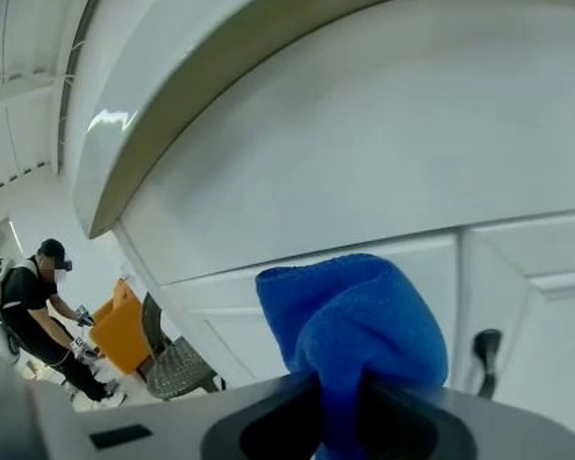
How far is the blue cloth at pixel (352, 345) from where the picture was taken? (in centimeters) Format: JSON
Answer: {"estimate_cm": 8.0}
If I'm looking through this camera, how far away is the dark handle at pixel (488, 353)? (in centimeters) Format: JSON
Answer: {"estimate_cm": 6.5}
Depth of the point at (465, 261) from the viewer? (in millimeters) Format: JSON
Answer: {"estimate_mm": 70}
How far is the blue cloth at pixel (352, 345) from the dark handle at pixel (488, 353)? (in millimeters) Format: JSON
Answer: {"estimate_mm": 85}
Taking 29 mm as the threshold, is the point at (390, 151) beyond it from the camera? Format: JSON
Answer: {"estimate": true}
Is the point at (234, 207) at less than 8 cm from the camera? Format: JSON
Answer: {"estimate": false}
